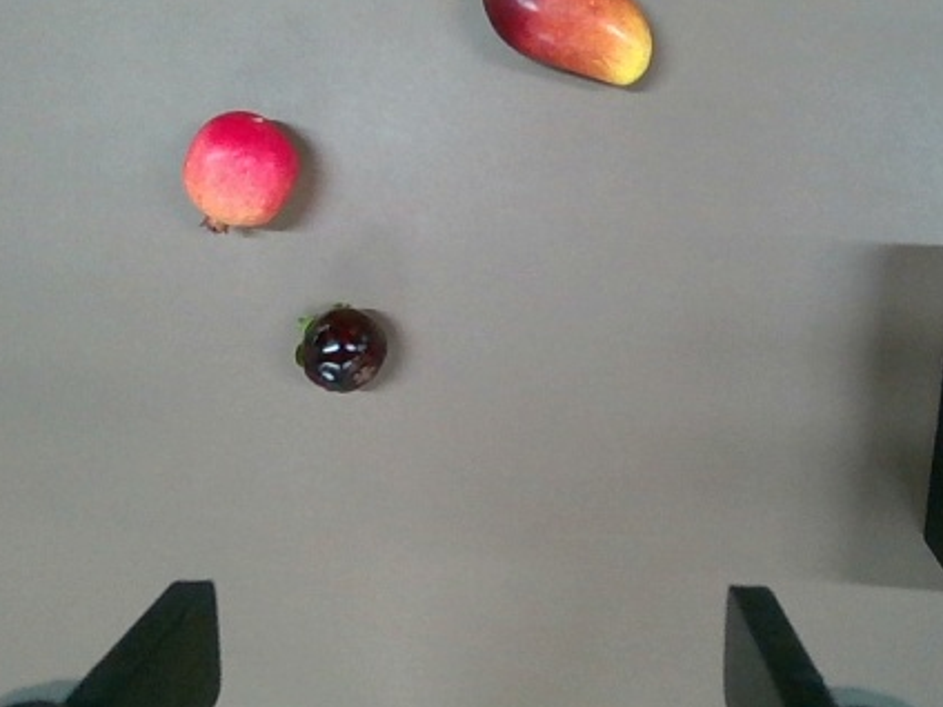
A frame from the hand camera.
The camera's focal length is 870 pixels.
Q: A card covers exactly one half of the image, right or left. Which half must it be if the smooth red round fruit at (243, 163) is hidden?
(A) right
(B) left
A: B
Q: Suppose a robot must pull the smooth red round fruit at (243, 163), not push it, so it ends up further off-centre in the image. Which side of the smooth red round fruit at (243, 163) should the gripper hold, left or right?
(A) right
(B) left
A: B
